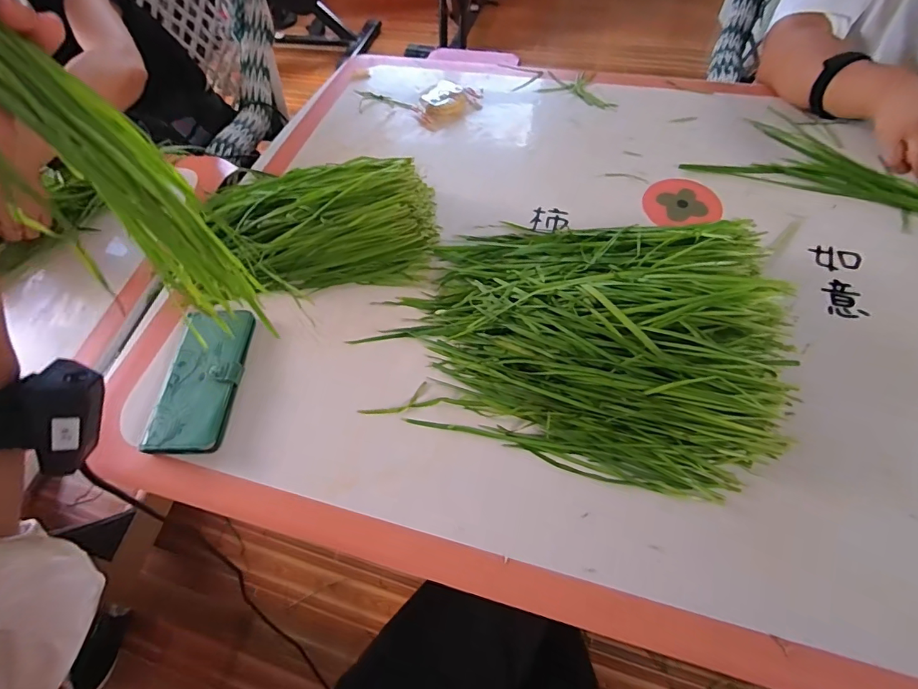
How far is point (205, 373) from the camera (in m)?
0.458
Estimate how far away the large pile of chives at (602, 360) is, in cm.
44.1
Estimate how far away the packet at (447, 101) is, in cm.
70.3
